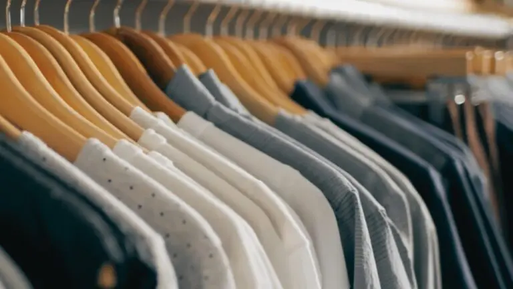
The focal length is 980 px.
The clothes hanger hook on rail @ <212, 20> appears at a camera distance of 174.7 centimetres.
